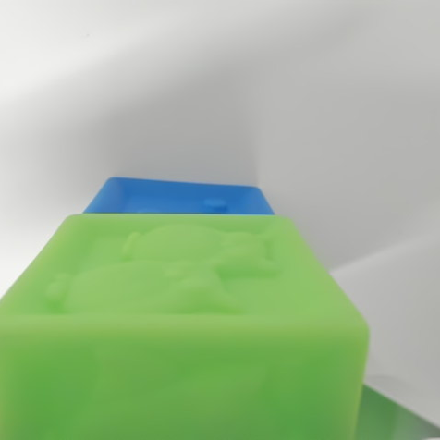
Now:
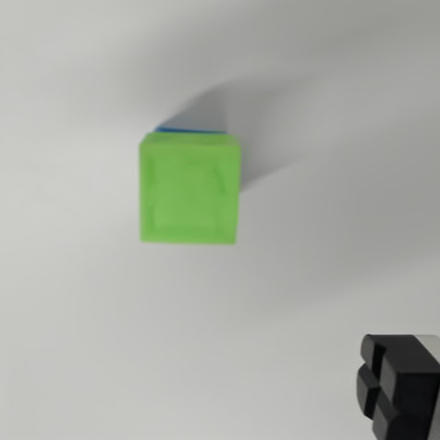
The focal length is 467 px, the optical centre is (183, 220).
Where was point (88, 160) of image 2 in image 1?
out of view
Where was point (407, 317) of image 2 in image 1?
out of view
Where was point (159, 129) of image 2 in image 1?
[116, 184]
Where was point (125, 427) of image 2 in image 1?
out of view
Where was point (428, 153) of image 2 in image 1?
out of view
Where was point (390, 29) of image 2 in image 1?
out of view
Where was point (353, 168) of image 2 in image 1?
out of view
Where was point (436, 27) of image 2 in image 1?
out of view
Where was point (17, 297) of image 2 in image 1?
out of view
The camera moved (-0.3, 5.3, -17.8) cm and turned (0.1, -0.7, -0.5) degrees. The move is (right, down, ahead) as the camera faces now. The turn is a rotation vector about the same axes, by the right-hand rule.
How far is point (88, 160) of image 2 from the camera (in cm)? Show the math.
Same point in image 1: out of view, so can't triangulate
Estimated depth ~ 34.7 cm
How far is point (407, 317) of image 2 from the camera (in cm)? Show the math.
Same point in image 1: out of view, so can't triangulate
Estimated depth ~ 38.6 cm
